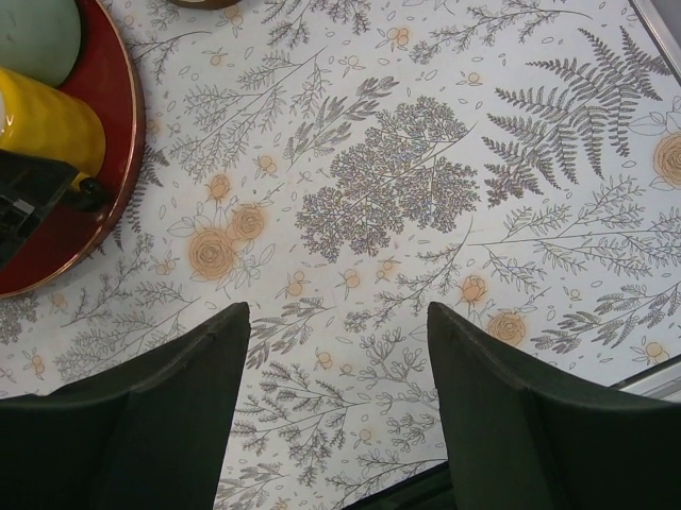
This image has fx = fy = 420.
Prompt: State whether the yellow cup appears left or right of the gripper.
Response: Left

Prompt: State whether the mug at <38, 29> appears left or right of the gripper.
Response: Left

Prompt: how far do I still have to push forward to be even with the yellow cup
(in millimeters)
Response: 183 millimeters

